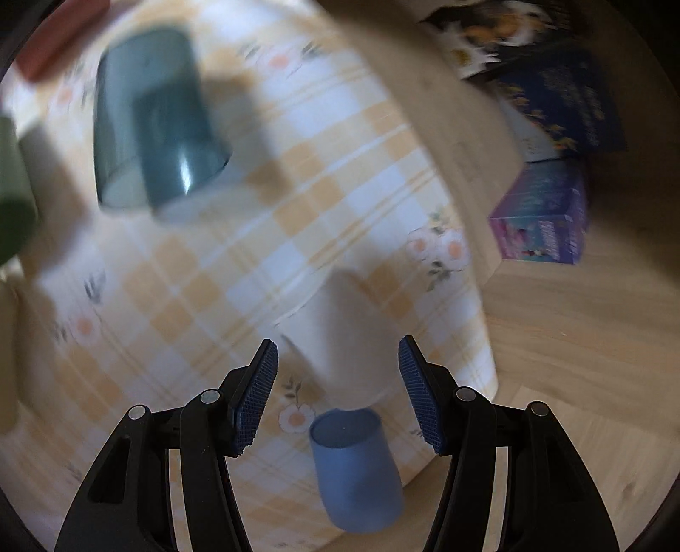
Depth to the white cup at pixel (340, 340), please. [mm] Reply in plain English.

I'd estimate 184 mm.

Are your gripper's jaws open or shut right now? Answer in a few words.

They are open

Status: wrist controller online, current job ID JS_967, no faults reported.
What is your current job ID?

The current job ID is JS_967.

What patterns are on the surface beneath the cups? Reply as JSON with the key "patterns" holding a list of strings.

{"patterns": ["checks", "flowers"]}

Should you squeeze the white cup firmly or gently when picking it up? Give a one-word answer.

Gently

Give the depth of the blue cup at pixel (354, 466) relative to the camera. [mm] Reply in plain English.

Somewhere near 147 mm.

